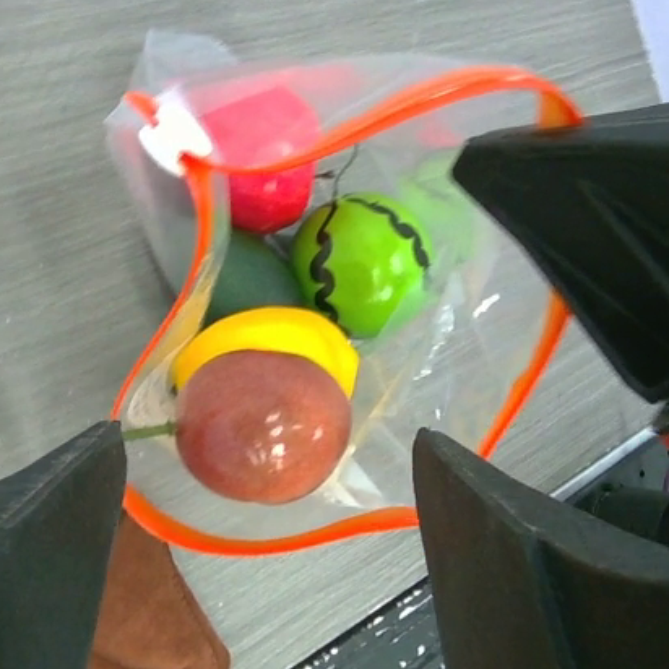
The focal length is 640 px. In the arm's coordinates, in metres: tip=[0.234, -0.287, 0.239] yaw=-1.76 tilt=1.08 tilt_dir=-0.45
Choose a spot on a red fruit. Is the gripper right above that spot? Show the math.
Red fruit: at (263, 421)
Going straight down, the gripper lands at: (166, 443)
Offset right in the picture ≈ 0.024 m
Offset up in the picture ≈ 0.008 m
Picture right, in the arm's axes = (cos(yaw), sin(yaw)) = (cos(-1.76), sin(-1.76)) = (-0.188, -0.982)
Picture up, in the arm's axes = (-sin(yaw), cos(yaw)) = (0.982, -0.188)
Move = offset right × picture right + offset up × picture up = 0.024 × (-0.188, -0.982) + 0.008 × (0.982, -0.188) = (0.003, -0.025) m
Goal = tip + move = (0.234, -0.287) + (0.003, -0.025) = (0.237, -0.312) m
Distance to move = √(0.003² + (-0.025)²) = 0.025 m
Lined up (within 0.02 m)? 0.025 ≥ 0.02, so no
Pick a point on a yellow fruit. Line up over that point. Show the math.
Yellow fruit: at (278, 330)
Going straight down, the gripper lands at: (166, 443)
Offset right in the picture ≈ 0.050 m
Offset up in the picture ≈ 0.047 m
Picture right, in the arm's axes = (cos(yaw), sin(yaw)) = (cos(-1.76), sin(-1.76)) = (-0.188, -0.982)
Picture up, in the arm's axes = (-sin(yaw), cos(yaw)) = (0.982, -0.188)
Move = offset right × picture right + offset up × picture up = 0.050 × (-0.188, -0.982) + 0.047 × (0.982, -0.188) = (0.037, -0.058) m
Goal = tip + move = (0.234, -0.287) + (0.037, -0.058) = (0.271, -0.345) m
Distance to move = √(0.037² + (-0.058)²) = 0.069 m
Lined up already (within 0.02 m)? 0.069 ≥ 0.02, so no
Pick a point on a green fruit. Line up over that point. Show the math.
Green fruit: at (361, 250)
Going straight down, the gripper lands at: (166, 443)
Offset right in the picture ≈ 0.115 m
Offset up in the picture ≈ 0.102 m
Picture right, in the arm's axes = (cos(yaw), sin(yaw)) = (cos(-1.76), sin(-1.76)) = (-0.188, -0.982)
Picture up, in the arm's axes = (-sin(yaw), cos(yaw)) = (0.982, -0.188)
Move = offset right × picture right + offset up × picture up = 0.115 × (-0.188, -0.982) + 0.102 × (0.982, -0.188) = (0.079, -0.132) m
Goal = tip + move = (0.234, -0.287) + (0.079, -0.132) = (0.313, -0.419) m
Distance to move = √(0.079² + (-0.132)²) = 0.154 m
Lined up already (within 0.02 m)? 0.154 ≥ 0.02, so no
